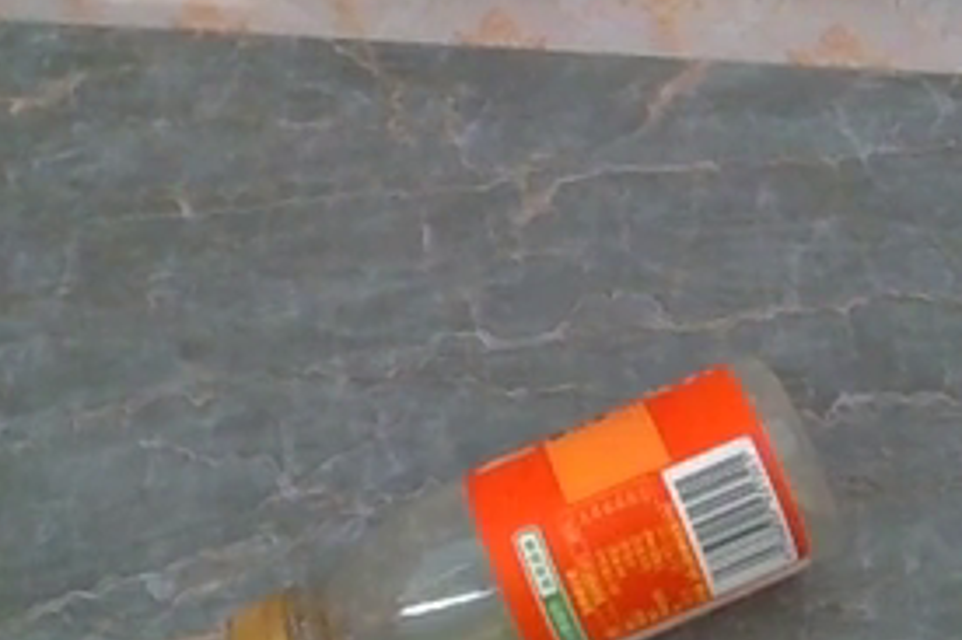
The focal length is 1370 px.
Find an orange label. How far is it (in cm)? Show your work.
Location: (641, 519)
Opposite edges: (499, 578), (777, 461)
Apparent span = sqrt((777 - 499)**2 + (578 - 461)**2) = 302 px
Real span ~ 7.4 cm
Distance = focal length * real span / apparent span = 1370 * 7.4 / 302 = 33.6 cm
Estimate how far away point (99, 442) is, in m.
0.455
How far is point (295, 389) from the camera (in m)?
0.456
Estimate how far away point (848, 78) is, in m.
0.513
